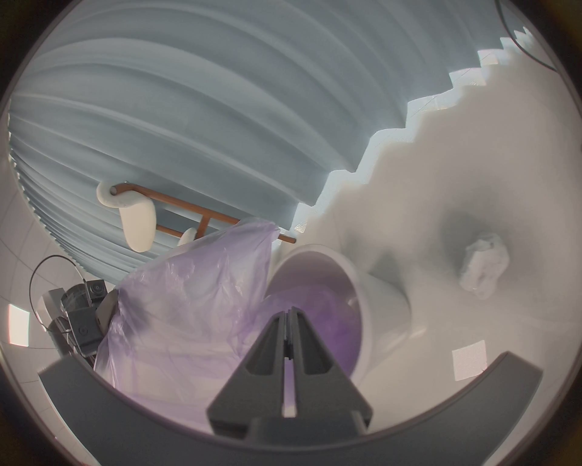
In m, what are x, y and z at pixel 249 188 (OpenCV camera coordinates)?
(-0.159, -0.176, 0.585)

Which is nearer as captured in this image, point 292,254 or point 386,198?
point 292,254

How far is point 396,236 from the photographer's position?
323mm

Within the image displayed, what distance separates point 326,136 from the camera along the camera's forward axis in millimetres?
390

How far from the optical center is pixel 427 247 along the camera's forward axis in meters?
0.254

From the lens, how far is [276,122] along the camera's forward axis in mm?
393

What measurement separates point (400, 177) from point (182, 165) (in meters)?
0.676

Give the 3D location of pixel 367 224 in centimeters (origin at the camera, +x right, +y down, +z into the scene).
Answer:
(21.2, -2.4, 40.4)

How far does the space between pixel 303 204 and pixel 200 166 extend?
45.9 centimetres

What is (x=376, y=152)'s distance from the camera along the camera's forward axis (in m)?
0.437

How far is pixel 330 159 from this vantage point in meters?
0.493

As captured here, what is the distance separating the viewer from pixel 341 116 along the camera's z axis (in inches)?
14.76

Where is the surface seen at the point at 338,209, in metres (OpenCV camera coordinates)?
(0.165, -0.082, 0.524)

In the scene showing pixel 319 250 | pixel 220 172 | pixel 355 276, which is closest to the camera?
pixel 355 276

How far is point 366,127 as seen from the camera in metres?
0.414

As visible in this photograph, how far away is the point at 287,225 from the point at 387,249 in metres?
0.438

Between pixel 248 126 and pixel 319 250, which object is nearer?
pixel 319 250

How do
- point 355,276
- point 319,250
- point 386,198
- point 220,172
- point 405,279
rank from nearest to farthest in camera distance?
point 355,276
point 319,250
point 405,279
point 386,198
point 220,172

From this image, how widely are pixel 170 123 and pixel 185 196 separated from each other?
339 millimetres

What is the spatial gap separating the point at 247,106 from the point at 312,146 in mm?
231

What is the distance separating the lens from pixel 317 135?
38.6 centimetres

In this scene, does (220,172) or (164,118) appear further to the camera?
(220,172)

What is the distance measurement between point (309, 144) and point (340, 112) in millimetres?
134
